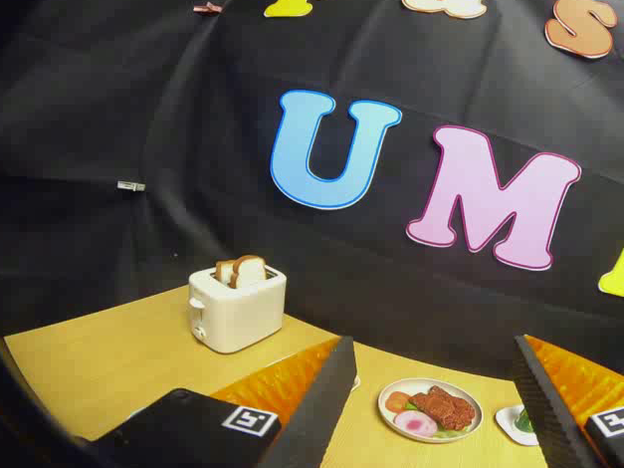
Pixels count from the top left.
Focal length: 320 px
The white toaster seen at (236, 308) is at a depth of 24.3 inches.
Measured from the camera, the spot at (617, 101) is 16.4 inches away.
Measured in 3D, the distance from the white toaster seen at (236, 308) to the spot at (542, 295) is 26.1 inches.
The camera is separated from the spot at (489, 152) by 22.8 inches.
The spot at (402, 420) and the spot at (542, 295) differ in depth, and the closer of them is the spot at (402, 420).
